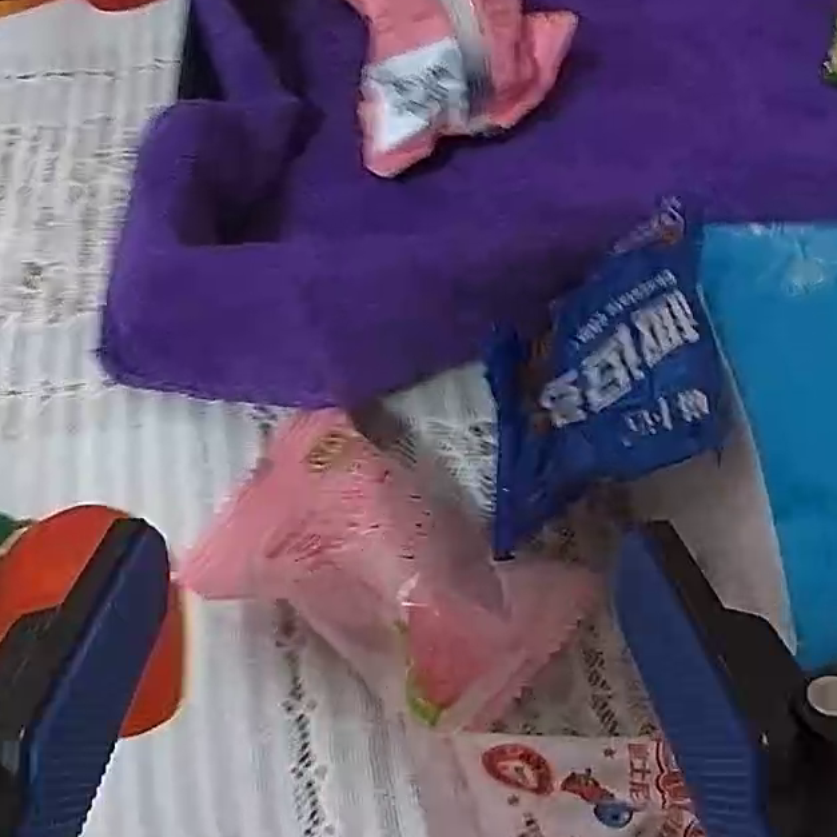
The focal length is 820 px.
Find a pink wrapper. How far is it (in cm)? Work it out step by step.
Pixel: (342, 530)
Edges: (243, 486), (533, 674)
Apparent size = sqrt((533 - 243)^2 + (674 - 486)^2) = 346 px
Real size: about 6.7 cm
Depth = focal length * real size / apparent size = 820 * 6.7 / 346 = 15.9 cm
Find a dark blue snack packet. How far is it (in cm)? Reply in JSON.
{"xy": [617, 393], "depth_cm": 13.6}
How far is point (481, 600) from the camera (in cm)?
14.9
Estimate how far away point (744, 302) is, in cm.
14.0
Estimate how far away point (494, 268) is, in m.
0.170
